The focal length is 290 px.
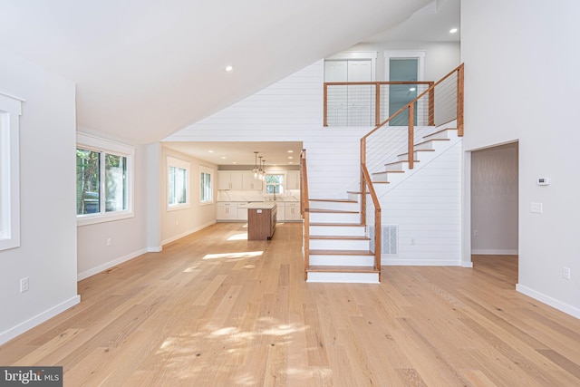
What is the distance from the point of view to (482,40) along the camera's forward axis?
4324mm

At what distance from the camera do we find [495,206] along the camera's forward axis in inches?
230

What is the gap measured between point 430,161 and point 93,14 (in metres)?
4.81

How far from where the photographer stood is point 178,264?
4973 mm

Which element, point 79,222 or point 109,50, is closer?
point 109,50

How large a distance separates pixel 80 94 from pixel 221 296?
113 inches

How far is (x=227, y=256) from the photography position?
560cm

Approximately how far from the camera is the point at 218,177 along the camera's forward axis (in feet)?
37.6

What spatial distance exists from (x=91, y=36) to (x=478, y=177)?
21.2ft

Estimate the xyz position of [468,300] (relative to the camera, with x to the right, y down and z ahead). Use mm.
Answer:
(2043, 1227, 3385)

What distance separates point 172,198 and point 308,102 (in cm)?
414

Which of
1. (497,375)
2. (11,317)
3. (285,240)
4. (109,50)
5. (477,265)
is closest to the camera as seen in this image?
(497,375)

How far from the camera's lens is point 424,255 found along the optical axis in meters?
5.00

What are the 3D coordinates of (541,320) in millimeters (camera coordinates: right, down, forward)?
(2419, 1221, 2838)

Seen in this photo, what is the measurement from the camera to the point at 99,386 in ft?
6.07

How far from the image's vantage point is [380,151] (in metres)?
5.82

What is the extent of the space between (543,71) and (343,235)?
3105mm

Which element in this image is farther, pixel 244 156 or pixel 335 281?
pixel 244 156

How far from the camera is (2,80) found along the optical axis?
2.43 metres

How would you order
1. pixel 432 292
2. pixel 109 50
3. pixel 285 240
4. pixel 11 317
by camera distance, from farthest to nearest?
1. pixel 285 240
2. pixel 432 292
3. pixel 109 50
4. pixel 11 317

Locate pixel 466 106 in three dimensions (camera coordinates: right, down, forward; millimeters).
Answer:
(2841, -1402, 4754)

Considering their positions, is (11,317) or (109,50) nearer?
(11,317)

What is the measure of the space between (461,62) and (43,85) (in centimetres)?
568
